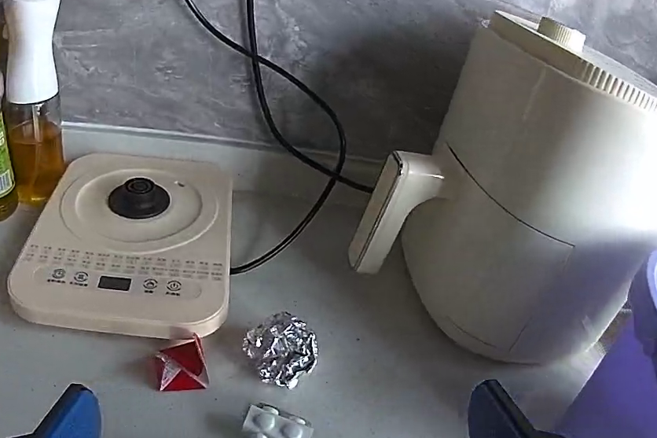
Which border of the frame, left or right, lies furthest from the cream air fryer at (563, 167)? left
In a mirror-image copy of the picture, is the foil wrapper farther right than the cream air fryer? yes
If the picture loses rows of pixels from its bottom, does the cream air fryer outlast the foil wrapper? yes
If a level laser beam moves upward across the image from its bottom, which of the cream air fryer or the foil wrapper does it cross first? the foil wrapper
